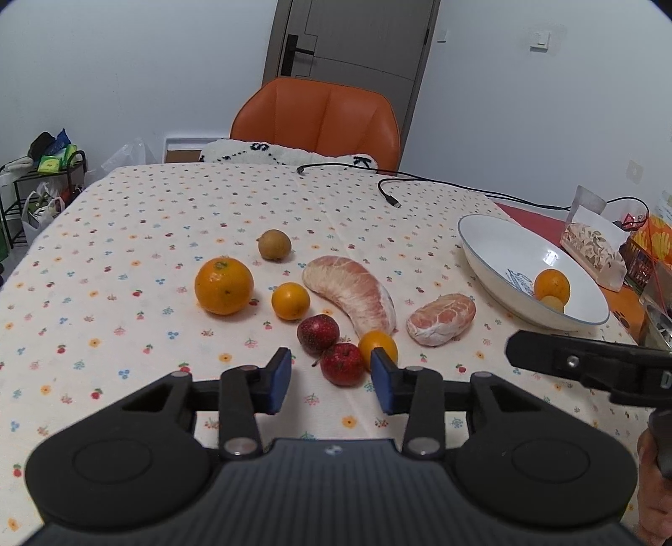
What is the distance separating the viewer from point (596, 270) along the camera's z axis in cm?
39.2

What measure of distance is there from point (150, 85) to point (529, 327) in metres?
1.793

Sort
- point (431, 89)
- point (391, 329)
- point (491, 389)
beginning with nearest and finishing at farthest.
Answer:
point (491, 389) < point (391, 329) < point (431, 89)

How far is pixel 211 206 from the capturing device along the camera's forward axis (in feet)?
1.075

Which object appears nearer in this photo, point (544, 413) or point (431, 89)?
point (544, 413)

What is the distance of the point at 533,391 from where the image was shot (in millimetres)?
190

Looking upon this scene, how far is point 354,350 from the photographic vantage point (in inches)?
6.79

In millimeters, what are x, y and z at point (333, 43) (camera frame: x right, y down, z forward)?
(-1, -1247, 1296)

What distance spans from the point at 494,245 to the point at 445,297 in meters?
0.169

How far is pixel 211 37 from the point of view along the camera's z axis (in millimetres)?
1123

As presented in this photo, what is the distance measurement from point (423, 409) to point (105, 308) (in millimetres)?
211

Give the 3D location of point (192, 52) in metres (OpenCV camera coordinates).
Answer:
(-0.706, -1.148, 1.142)

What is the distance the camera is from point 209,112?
137.8 cm

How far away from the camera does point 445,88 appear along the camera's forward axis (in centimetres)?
133.4

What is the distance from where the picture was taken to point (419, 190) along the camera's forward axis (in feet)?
1.740

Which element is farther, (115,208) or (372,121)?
(372,121)

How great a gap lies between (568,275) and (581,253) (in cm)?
19.3
